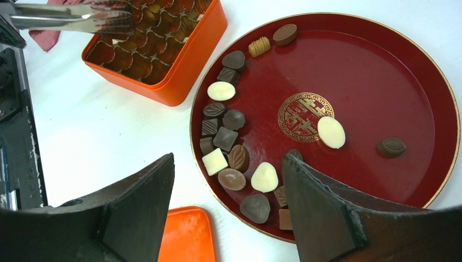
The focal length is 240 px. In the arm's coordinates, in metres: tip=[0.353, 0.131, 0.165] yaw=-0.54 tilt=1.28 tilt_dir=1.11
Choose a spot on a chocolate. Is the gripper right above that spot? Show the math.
Chocolate: at (254, 207)
Where the gripper would land: (255, 188)
Gap right in the picture: about -0.002 m
Gap up in the picture: about -0.021 m
Picture right, in the arm's axes = (cos(yaw), sin(yaw)) = (cos(-0.54), sin(-0.54)) = (0.858, -0.514)
Picture up, in the arm's axes = (-sin(yaw), cos(yaw)) = (0.514, 0.858)
Move = gap right * picture right + gap up * picture up = -0.002 * (0.858, -0.514) + (-0.021) * (0.514, 0.858) = (-0.013, -0.017) m
Target = tip + move = (0.353, 0.131) + (-0.013, -0.017) = (0.340, 0.114) m
Length of the move = sqrt((-0.013)^2 + (-0.017)^2) = 0.021 m
Lined up (within 0.02 m)? 0.021 >= 0.02, so no
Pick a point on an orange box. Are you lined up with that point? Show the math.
Orange box: at (169, 92)
Where the gripper would land: (255, 188)
Gap right in the picture: about -0.118 m
Gap up in the picture: about 0.137 m
Picture right, in the arm's axes = (cos(yaw), sin(yaw)) = (cos(-0.54), sin(-0.54)) = (0.858, -0.514)
Picture up, in the arm's axes = (-sin(yaw), cos(yaw)) = (0.514, 0.858)
Move = gap right * picture right + gap up * picture up = -0.118 * (0.858, -0.514) + 0.137 * (0.514, 0.858) = (-0.031, 0.178) m
Target = tip + move = (0.353, 0.131) + (-0.031, 0.178) = (0.322, 0.309) m
Length of the move = sqrt((-0.031)^2 + 0.178^2) = 0.181 m
Lined up (within 0.02 m)? 0.181 >= 0.02, so no
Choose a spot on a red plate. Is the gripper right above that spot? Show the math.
Red plate: at (352, 73)
Where the gripper would land: (255, 188)
Gap right in the picture: about 0.132 m
Gap up in the picture: about 0.147 m
Picture right, in the arm's axes = (cos(yaw), sin(yaw)) = (cos(-0.54), sin(-0.54)) = (0.858, -0.514)
Picture up, in the arm's axes = (-sin(yaw), cos(yaw)) = (0.514, 0.858)
Move = gap right * picture right + gap up * picture up = 0.132 * (0.858, -0.514) + 0.147 * (0.514, 0.858) = (0.189, 0.058) m
Target = tip + move = (0.353, 0.131) + (0.189, 0.058) = (0.542, 0.189) m
Length of the move = sqrt(0.189^2 + 0.058^2) = 0.198 m
Lined up (within 0.02 m)? 0.198 >= 0.02, so no
